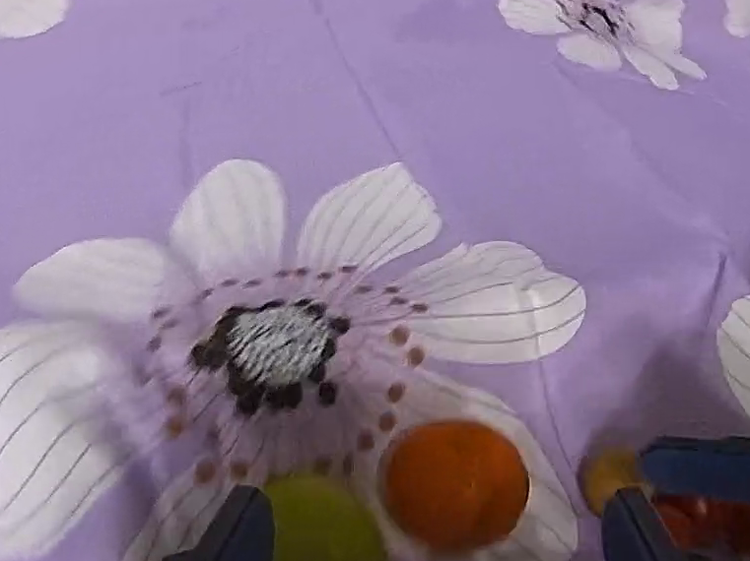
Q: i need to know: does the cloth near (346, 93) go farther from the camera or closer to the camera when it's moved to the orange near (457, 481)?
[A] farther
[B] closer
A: B
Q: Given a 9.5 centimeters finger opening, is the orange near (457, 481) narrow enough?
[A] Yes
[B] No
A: A
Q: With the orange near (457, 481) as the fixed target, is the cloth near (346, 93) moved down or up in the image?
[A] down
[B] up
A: A
